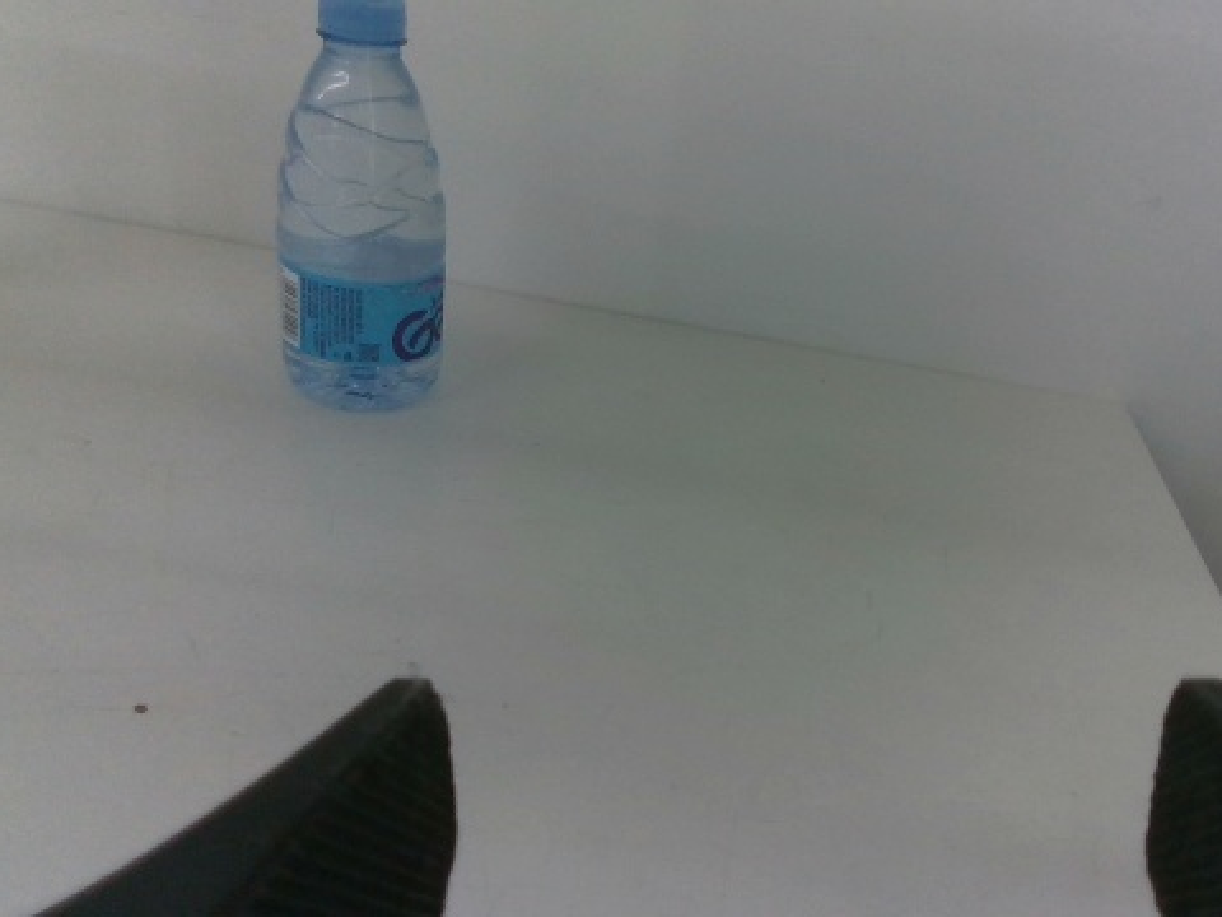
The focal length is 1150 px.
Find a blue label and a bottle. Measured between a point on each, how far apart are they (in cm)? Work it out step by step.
Blue label: pixel (355, 322), depth ≈ 48.2 cm
Bottle: pixel (362, 199), depth ≈ 45.9 cm
Difference across the image ≈ 4.7 cm
Depth difference = 48.2 - 45.9 = 2.3 cm
Total distance = √(difference across the image² + depth difference²) = √(4.7² + 2.3²) = 5.2 cm
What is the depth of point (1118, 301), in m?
0.64
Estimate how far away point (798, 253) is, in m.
0.63
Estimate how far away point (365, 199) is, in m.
0.46
